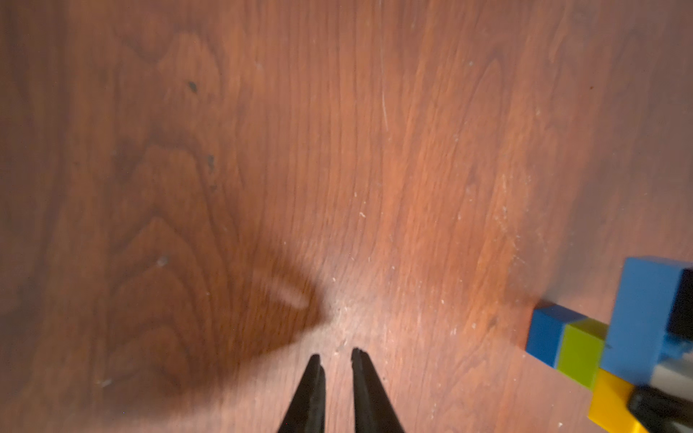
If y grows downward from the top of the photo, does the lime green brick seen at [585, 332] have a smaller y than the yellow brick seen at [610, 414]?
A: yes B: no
A

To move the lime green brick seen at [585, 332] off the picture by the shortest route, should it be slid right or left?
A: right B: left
A

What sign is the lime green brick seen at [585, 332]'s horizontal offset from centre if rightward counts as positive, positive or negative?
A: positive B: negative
A

